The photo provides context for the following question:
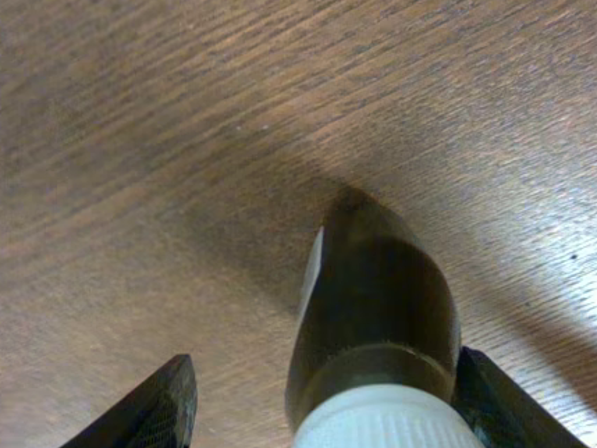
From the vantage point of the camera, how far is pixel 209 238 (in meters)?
0.158

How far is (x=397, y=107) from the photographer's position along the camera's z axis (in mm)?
144

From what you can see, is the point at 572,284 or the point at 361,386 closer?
the point at 361,386

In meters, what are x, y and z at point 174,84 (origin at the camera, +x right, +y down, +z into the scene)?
(-0.040, -0.046, 0.147)

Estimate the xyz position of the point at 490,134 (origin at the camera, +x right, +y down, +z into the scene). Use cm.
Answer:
(6.2, -2.9, 14.4)

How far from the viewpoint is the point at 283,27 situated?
0.140 metres

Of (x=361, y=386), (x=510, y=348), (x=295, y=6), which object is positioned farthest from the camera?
(x=510, y=348)

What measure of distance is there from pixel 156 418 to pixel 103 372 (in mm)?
112

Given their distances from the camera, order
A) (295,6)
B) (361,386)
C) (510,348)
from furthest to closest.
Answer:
(510,348), (295,6), (361,386)

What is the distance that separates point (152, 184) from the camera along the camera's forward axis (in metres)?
0.155

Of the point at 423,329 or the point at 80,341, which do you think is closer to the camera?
the point at 423,329

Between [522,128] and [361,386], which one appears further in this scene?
[522,128]

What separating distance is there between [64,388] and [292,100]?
13.9 cm

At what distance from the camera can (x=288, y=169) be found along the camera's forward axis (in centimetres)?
15.0

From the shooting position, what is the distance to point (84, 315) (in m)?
0.168

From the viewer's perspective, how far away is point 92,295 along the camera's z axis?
0.166m

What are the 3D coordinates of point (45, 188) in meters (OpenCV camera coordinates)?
(-0.088, -0.012, 0.158)

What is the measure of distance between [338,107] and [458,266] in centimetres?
6.8

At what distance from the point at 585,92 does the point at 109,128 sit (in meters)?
0.155

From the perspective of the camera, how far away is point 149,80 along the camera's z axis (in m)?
0.147

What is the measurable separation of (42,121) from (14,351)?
0.088 metres

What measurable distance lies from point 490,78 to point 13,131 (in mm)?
159

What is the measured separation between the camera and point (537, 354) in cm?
16.0
